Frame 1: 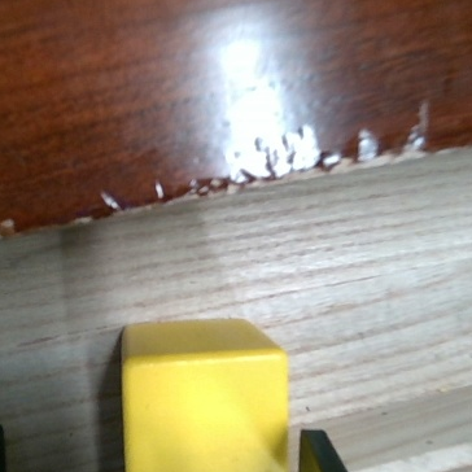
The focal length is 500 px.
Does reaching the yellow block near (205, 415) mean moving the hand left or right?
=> right
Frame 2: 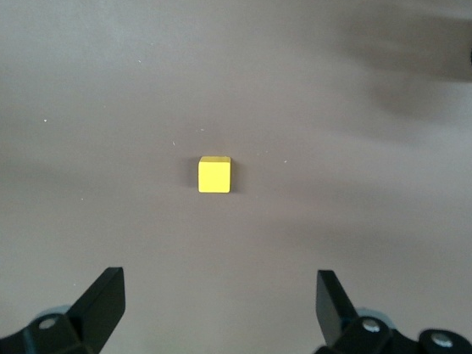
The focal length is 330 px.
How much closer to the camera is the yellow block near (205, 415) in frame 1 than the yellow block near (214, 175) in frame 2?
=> 14.5 in
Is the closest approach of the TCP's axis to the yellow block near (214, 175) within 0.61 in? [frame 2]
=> no
